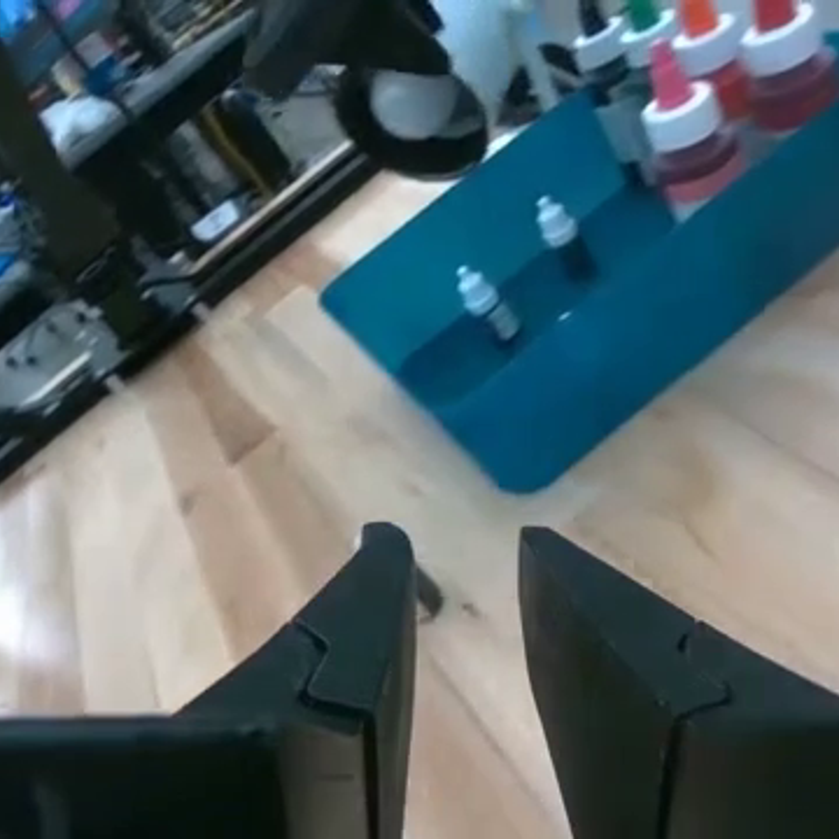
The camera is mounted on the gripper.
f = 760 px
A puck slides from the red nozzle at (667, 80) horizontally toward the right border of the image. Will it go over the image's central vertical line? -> No
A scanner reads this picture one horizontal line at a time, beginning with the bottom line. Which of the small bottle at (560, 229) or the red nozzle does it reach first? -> The small bottle
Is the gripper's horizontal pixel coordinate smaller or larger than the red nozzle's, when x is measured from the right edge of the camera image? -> Larger
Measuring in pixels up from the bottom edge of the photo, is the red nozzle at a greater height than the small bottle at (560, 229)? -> Yes
